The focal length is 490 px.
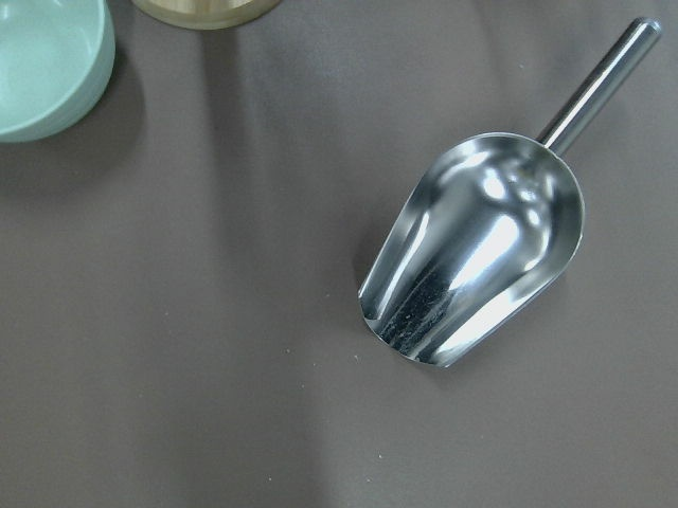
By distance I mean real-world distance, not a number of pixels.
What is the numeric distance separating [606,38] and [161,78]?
307mm

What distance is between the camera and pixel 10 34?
1.103ft

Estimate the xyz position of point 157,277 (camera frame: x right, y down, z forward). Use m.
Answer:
(-0.121, 0.017, 0.324)

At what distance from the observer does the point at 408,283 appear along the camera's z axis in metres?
0.309

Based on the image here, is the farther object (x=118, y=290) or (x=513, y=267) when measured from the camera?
(x=118, y=290)

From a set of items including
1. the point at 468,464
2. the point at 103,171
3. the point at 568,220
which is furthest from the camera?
the point at 103,171

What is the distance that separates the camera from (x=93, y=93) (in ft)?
1.027

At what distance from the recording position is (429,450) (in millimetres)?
309

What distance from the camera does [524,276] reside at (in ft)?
0.975

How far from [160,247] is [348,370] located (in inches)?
5.85

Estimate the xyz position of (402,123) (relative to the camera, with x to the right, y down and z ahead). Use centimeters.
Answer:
(4.2, -8.8, 33.2)

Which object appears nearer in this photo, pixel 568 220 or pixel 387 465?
pixel 568 220

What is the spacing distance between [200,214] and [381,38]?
6.81 inches

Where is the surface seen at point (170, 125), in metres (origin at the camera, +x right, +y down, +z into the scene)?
(-0.116, -0.087, 0.335)

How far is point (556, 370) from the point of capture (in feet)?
1.024

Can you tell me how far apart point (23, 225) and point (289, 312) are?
0.189 meters

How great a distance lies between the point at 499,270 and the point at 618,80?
0.432 ft

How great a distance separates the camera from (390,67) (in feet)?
1.102

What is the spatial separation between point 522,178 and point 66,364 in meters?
0.312

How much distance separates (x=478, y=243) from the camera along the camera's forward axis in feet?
0.982

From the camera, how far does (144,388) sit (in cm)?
31.7

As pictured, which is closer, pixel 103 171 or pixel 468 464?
pixel 468 464

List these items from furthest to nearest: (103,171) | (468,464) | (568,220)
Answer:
(103,171)
(468,464)
(568,220)
